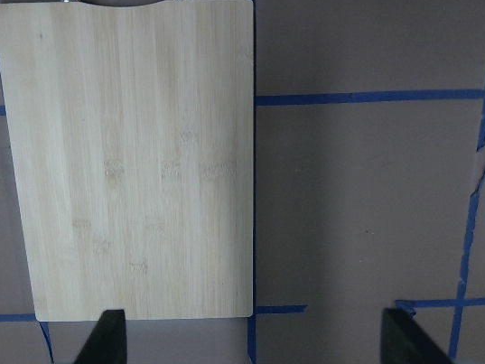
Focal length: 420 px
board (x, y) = (130, 151)
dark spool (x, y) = not visible
